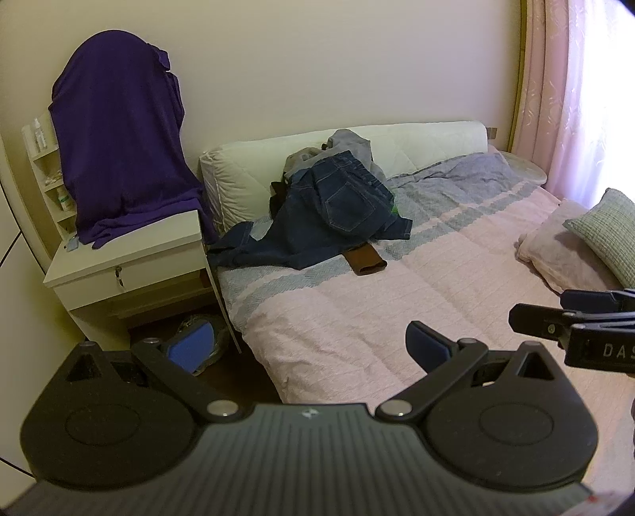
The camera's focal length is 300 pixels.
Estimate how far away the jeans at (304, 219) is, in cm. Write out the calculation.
Real size ≈ 25.0 cm
Edge pixels: (292, 176), (316, 263)
Size in the image = √((316 − 292)² + (263 − 176)²) = 90 px
Depth = focal length × real size / size in the image = 300 × 25.0 / 90 = 83.3 cm
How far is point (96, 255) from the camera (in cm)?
73.6
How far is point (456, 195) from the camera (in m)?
1.125
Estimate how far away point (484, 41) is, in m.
1.176
